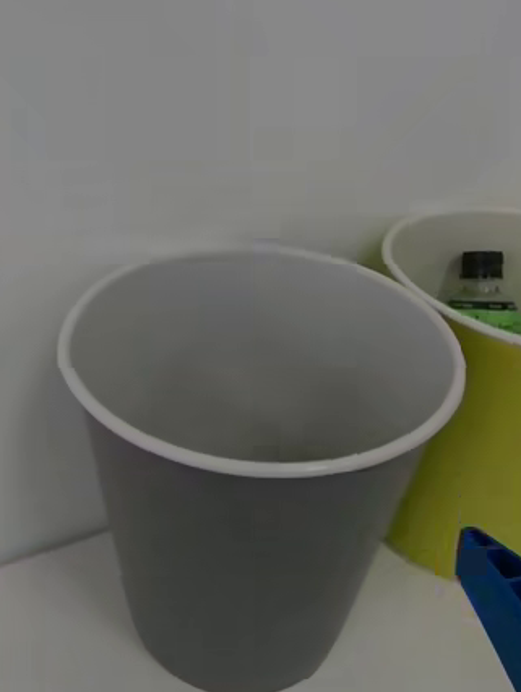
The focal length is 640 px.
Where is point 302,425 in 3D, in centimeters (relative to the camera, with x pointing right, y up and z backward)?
(3.0, -5.8, -46.1)

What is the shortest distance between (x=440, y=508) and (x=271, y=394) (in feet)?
0.476

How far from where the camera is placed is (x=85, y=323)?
337mm

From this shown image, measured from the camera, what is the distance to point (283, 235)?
43.5cm

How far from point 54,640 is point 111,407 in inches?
6.68

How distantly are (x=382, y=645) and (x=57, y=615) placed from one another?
8.81 inches

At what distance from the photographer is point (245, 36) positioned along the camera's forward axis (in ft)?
1.186

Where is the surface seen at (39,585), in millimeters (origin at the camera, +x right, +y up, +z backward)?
(-158, -172, -442)

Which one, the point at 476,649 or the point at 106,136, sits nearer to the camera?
the point at 106,136

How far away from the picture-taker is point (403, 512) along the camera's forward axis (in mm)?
486

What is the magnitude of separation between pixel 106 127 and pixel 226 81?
75 mm

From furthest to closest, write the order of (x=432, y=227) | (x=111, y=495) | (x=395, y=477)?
(x=432, y=227) → (x=111, y=495) → (x=395, y=477)

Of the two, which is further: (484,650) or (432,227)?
(432,227)

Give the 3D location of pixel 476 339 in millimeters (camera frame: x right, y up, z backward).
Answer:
(121, 3, -365)

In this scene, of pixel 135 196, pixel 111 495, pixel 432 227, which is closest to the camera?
pixel 111 495

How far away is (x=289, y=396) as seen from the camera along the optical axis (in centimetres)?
45.6

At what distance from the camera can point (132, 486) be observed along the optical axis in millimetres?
293

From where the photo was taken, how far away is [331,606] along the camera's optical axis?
0.355m

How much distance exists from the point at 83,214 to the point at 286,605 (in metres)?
0.240

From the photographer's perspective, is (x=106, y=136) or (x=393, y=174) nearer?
(x=106, y=136)

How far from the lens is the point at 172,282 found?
399mm

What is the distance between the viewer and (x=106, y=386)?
14.42 inches

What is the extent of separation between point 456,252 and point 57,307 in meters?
0.315
